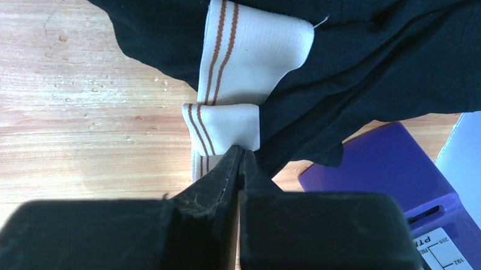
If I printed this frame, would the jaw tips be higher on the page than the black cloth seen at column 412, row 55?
no
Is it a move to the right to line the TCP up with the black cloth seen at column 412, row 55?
yes
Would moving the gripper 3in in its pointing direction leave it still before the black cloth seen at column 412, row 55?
no
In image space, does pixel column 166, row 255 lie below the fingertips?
yes
